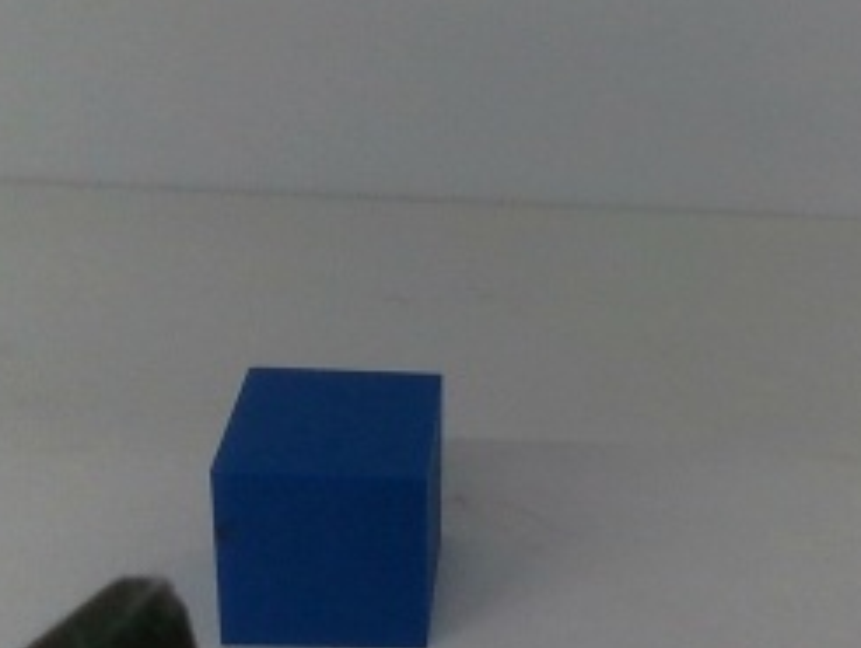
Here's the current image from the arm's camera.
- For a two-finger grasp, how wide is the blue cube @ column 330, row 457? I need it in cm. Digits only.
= 5.3
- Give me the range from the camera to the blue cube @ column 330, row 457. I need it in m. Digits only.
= 0.377
